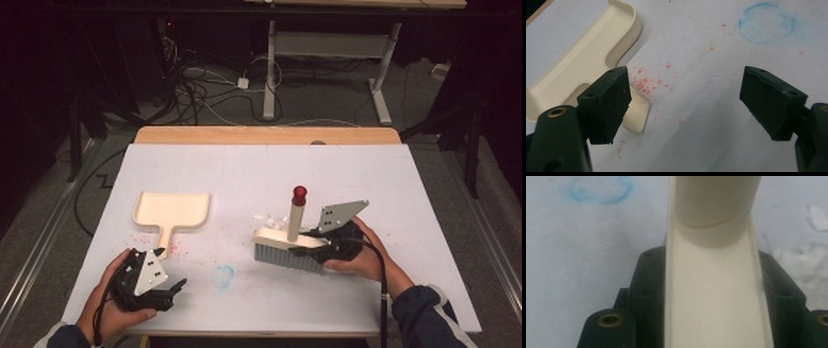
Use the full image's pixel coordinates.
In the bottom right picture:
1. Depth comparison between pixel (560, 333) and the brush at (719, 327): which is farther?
Pixel (560, 333)
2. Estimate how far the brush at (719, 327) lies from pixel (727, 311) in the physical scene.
Approximately 0.5 cm
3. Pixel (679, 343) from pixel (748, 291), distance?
Approximately 2.4 cm
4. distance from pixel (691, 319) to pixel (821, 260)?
Approximately 14.5 cm
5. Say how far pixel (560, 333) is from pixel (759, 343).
Approximately 12.6 cm
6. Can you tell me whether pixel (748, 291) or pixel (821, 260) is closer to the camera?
Pixel (748, 291)
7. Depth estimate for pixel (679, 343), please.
Approximately 7.5 cm
